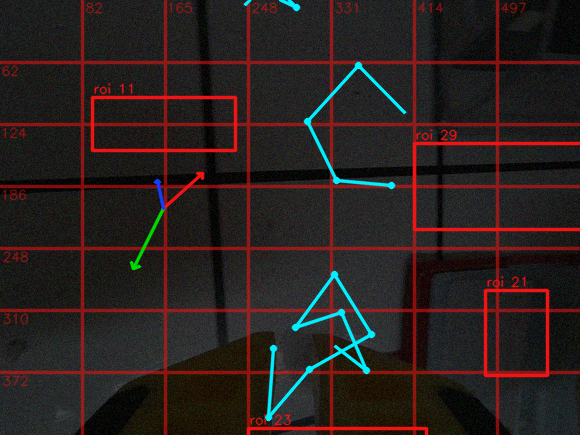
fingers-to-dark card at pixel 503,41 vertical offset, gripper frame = up by 7 centimeters
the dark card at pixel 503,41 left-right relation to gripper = right
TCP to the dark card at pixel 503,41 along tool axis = 9 centimeters
